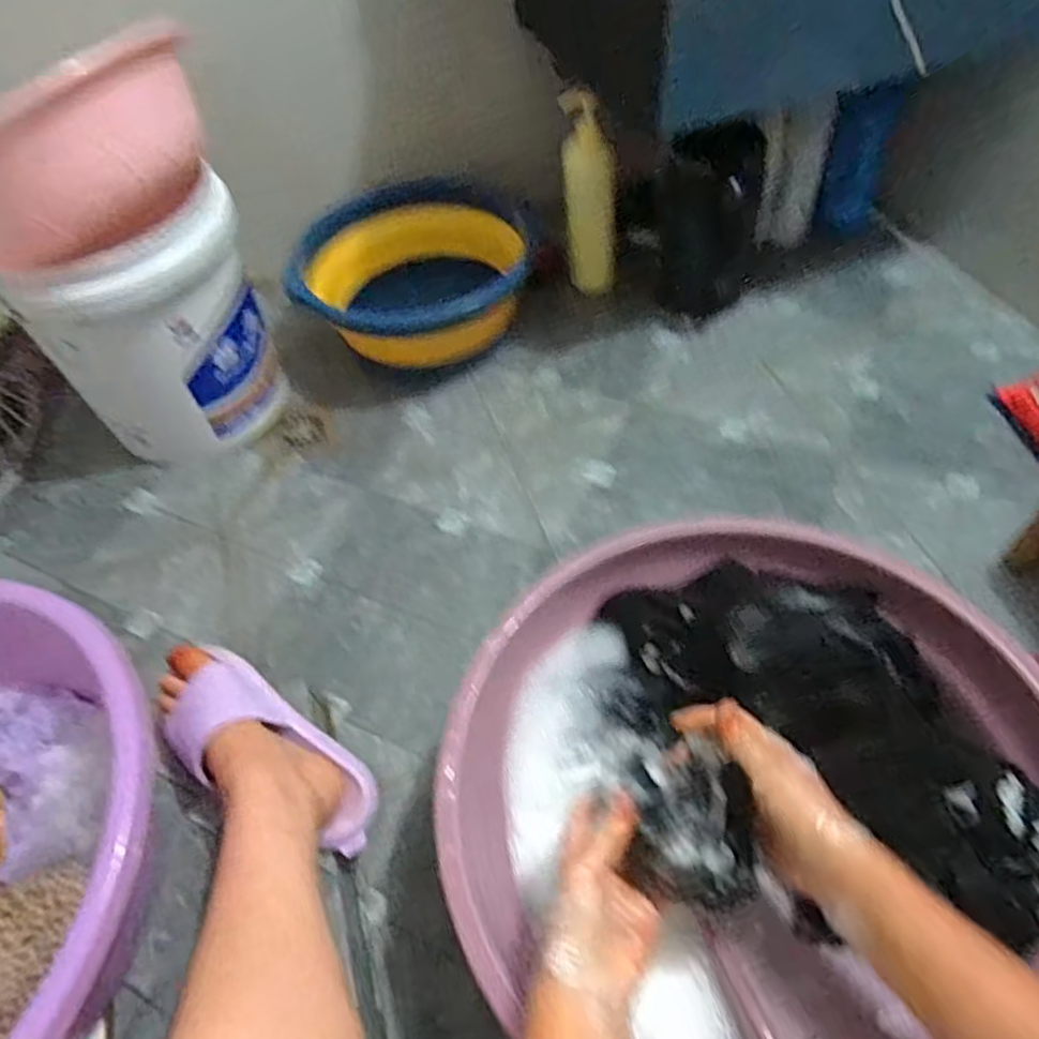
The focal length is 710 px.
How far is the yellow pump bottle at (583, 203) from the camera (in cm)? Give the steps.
Edges: (583, 88), (596, 295)
True span ≈ 31.4 cm
Span in pixels = sqrt((596 - 583)^2 + (295 - 88)^2) = 207 px
Depth = focal length * true span / span in pixels = 710 * 31.4 / 207 = 107.7 cm
